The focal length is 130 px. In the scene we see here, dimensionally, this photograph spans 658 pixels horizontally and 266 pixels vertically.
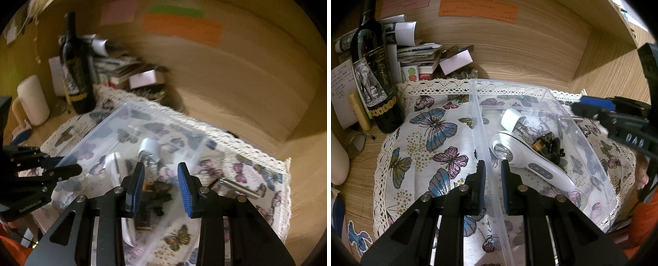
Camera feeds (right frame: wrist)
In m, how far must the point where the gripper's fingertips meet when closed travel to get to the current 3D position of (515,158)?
0.045

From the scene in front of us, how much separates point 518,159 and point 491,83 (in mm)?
134

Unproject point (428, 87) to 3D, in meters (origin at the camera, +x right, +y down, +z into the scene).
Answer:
(-0.139, -0.095, 0.229)

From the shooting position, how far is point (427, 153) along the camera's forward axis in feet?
0.563

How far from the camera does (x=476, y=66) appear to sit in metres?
0.330

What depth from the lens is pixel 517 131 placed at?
23.7 centimetres

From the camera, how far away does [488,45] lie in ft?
0.952

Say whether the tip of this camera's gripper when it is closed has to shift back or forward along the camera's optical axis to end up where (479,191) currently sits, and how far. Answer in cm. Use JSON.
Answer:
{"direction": "back", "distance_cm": 5.5}

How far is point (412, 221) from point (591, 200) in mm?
263

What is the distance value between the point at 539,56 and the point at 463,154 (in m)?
0.383

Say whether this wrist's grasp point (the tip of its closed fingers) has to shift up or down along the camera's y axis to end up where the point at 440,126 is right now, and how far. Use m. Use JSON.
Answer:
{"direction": "up", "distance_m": 0.045}

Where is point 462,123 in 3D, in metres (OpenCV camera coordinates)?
(-0.059, -0.017, 0.228)

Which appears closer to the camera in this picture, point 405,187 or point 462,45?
point 405,187

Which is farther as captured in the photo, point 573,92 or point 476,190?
point 573,92

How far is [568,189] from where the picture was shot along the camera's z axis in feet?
0.494

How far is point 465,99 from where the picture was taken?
267 millimetres

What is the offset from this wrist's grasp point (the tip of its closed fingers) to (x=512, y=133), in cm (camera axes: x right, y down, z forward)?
(2.5, -3.4, 4.6)

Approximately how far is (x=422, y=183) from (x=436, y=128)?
0.335ft

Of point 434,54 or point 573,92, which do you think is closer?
point 434,54

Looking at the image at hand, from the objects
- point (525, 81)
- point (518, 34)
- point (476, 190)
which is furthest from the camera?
point (525, 81)

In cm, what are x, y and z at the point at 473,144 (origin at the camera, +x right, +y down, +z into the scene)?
(-3.3, 2.0, 19.9)

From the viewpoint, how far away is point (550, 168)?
15.7cm

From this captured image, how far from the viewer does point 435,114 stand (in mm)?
222

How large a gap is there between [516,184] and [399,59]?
26.4 cm

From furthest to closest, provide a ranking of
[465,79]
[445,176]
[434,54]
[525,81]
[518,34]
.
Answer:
[525,81] → [518,34] → [465,79] → [434,54] → [445,176]

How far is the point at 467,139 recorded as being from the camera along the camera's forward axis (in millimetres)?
203

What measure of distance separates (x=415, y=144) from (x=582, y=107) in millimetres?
244
